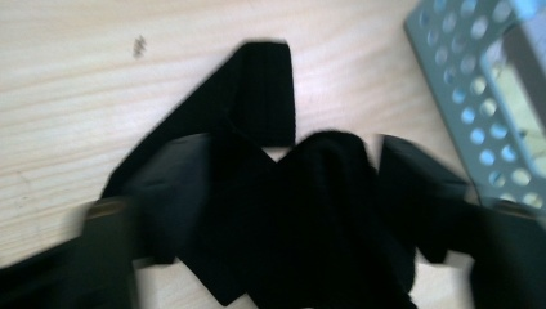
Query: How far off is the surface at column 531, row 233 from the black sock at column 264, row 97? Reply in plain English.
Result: roughly 15.1 centimeters
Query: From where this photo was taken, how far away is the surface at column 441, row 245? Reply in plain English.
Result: It's about 7.5 centimeters away.
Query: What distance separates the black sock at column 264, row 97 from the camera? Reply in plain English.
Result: Looks like 18.6 centimeters.
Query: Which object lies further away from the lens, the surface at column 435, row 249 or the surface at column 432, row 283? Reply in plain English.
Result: Farther: the surface at column 432, row 283
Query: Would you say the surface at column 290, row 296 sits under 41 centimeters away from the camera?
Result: Yep.
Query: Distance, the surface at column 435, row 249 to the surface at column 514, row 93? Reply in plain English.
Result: roughly 13.3 centimeters
